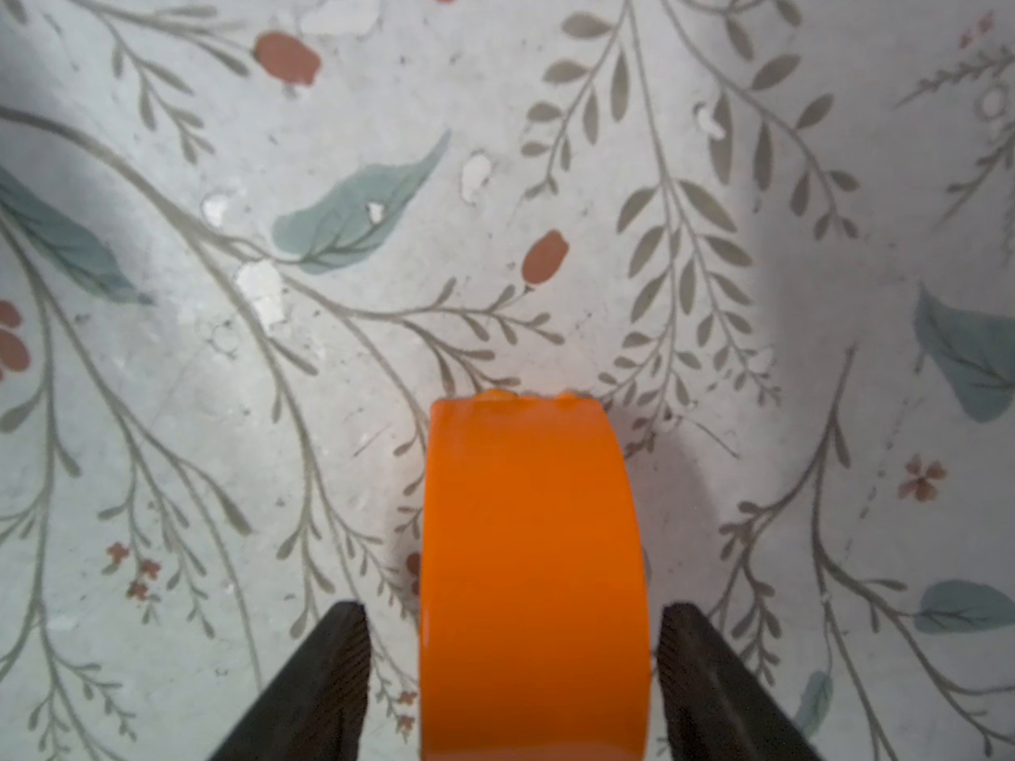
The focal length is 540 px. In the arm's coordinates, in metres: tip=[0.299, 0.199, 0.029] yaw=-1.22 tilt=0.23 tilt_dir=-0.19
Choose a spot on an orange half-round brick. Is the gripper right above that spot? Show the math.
Orange half-round brick: pixel (532, 608)
Going straight down, the gripper lands at: (515, 637)
Gap right in the image ≈ 0.001 m
Gap up in the image ≈ 0.019 m
Image right, in the arm's axes = (cos(yaw), sin(yaw)) = (cos(-1.22), sin(-1.22)) = (0.344, -0.939)
Image up, in the arm's axes = (-sin(yaw), cos(yaw)) = (0.939, 0.344)
Move = gap right × image right + gap up × image up = 0.001 × (0.344, -0.939) + 0.019 × (0.939, 0.344) = (0.018, 0.006) m
Target = tip + move = (0.299, 0.199) + (0.018, 0.006) = (0.317, 0.205) m
Distance to move = √(0.018² + 0.006²) = 0.019 m
Lined up (within 0.02 m)? 0.019 < 0.02, so yes
